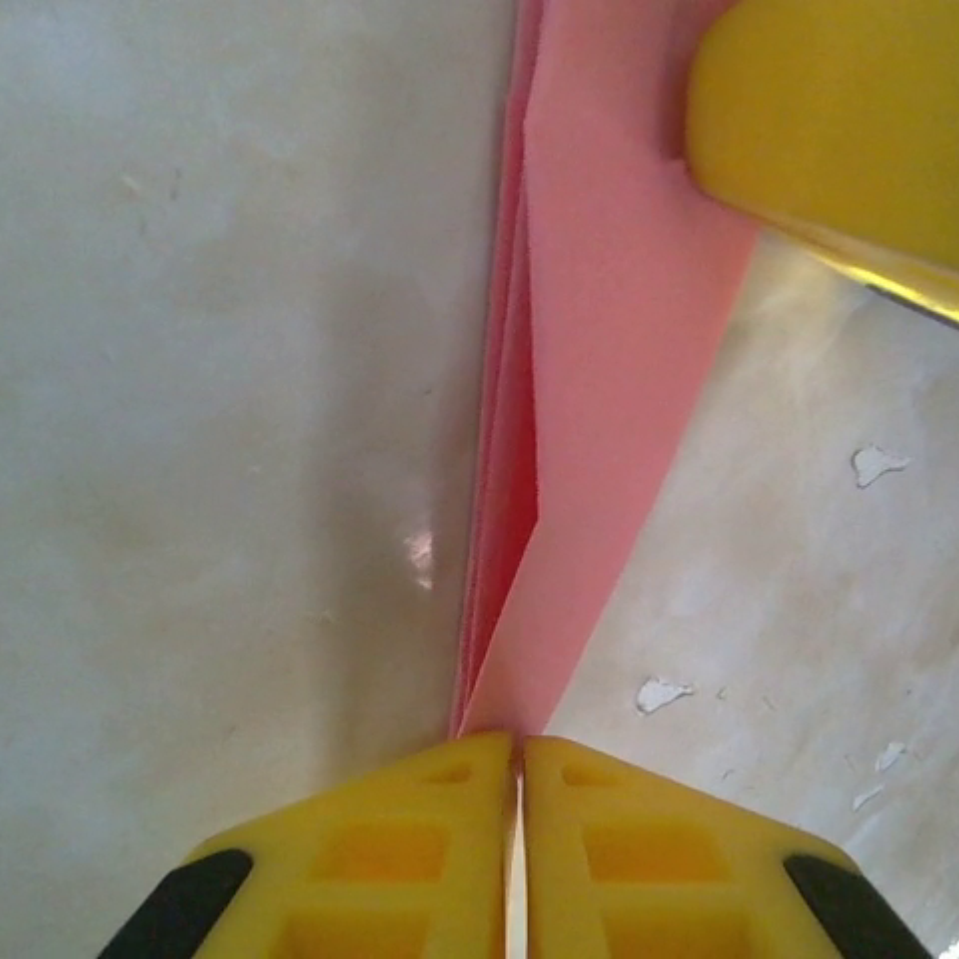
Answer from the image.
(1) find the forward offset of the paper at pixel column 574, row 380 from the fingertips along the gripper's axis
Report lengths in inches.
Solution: 0.5 inches
